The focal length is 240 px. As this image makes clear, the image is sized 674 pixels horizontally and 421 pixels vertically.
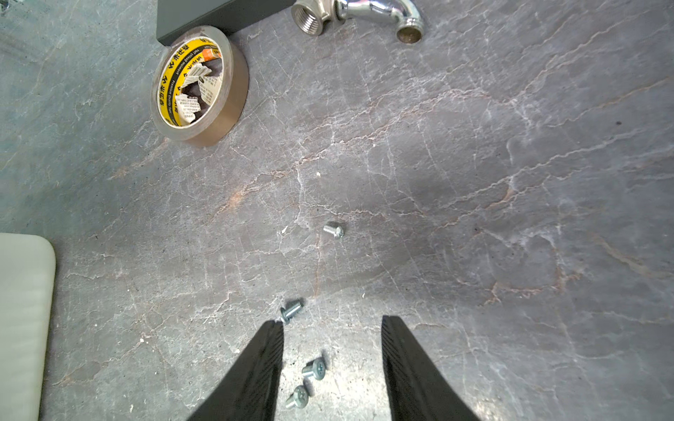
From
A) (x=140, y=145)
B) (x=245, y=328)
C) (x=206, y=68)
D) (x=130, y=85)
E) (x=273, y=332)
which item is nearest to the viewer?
(x=273, y=332)

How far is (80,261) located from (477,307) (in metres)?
0.395

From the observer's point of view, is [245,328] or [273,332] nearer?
[273,332]

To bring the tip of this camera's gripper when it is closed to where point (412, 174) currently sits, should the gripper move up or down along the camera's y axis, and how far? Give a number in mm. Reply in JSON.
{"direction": "up", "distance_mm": 68}

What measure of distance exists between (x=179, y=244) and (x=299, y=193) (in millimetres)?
130

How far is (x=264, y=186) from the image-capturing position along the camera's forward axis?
0.195 m

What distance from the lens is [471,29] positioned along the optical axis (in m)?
0.155

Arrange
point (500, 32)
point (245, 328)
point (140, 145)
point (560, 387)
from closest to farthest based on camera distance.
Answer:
point (560, 387)
point (500, 32)
point (245, 328)
point (140, 145)

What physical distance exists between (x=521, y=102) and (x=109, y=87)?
42.9 centimetres

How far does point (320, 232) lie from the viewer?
0.568 ft

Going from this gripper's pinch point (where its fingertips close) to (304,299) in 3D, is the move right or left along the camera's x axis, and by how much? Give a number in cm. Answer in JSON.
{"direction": "left", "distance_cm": 2.1}

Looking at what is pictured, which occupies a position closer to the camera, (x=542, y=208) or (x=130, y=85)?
(x=542, y=208)

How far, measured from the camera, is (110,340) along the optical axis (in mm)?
235

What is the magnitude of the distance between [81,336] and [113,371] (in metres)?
0.063

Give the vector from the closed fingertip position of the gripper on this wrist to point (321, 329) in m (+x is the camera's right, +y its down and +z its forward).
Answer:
(-0.008, 0.031, 0.068)

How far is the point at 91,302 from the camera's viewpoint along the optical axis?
0.830 ft

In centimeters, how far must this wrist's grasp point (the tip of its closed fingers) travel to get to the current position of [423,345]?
7.7

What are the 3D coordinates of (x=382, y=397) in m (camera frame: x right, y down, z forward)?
(0.031, 0.112, 0.145)

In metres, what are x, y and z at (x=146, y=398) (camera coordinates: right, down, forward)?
(-0.164, 0.162, 0.209)

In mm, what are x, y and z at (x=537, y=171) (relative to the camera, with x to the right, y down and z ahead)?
(116, -16, 133)

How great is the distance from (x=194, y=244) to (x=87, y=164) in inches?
8.24

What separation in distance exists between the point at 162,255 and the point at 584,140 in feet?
1.064

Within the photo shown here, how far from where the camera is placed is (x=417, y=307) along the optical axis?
14.5cm

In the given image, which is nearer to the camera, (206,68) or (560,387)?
(560,387)

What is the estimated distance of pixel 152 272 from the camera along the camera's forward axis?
22.7 cm

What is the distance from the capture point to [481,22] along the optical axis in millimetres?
153

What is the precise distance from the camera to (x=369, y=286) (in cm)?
15.6
